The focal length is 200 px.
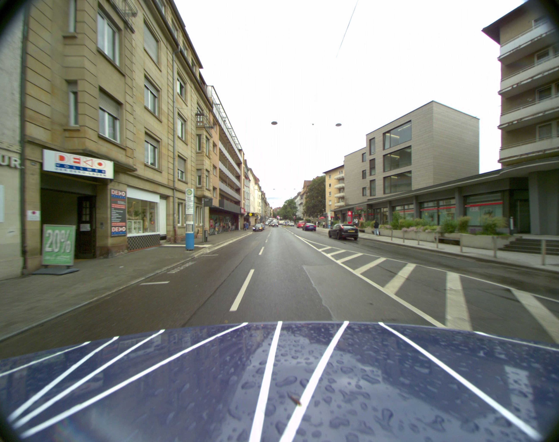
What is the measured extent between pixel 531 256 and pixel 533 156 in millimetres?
10203

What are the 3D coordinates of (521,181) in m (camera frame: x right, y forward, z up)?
(16.32, 13.31, 2.85)

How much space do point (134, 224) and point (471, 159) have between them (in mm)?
41020

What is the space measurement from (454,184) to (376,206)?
14.7 metres

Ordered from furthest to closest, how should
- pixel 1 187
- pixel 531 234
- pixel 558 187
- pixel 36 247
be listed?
pixel 531 234 → pixel 558 187 → pixel 36 247 → pixel 1 187

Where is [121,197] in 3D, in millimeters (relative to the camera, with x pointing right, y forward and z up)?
(-7584, 9388, 1232)

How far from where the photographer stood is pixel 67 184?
7.49 m

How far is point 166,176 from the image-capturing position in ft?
43.3

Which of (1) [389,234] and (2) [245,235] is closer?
(1) [389,234]

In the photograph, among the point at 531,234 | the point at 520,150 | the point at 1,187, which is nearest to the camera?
the point at 1,187

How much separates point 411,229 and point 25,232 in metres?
22.4

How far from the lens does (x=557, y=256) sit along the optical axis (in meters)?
8.83

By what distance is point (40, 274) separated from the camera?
6017 millimetres

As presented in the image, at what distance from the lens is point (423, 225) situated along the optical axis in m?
16.2

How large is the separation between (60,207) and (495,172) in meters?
25.9

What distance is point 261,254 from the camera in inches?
400

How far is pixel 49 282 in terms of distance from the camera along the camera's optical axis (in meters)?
5.70

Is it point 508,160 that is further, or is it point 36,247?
point 508,160

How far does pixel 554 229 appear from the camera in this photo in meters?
11.4

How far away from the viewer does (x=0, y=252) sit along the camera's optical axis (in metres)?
5.28

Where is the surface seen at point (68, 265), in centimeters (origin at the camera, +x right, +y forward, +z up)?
(-662, 614, -132)

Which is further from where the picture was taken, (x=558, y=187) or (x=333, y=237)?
(x=333, y=237)

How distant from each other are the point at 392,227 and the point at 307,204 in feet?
178
